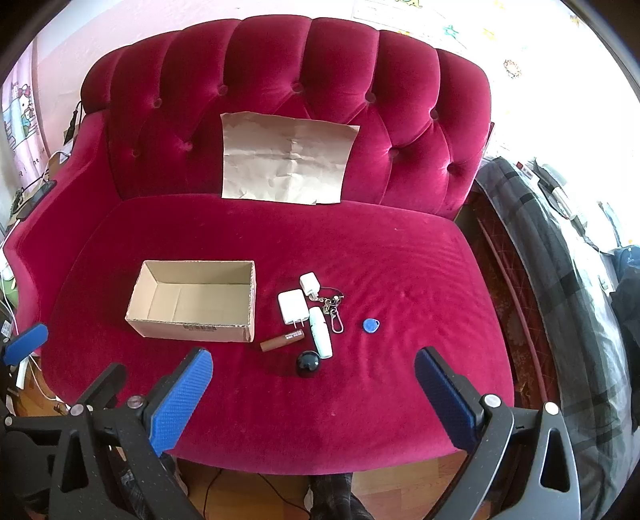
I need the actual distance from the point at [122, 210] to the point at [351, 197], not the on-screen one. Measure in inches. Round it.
26

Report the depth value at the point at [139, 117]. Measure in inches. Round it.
17

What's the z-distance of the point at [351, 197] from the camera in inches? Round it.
25

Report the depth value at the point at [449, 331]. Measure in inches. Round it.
17

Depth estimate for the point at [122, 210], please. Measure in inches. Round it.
21

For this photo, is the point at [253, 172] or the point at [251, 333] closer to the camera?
point at [251, 333]

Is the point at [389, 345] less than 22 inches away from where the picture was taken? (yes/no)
yes

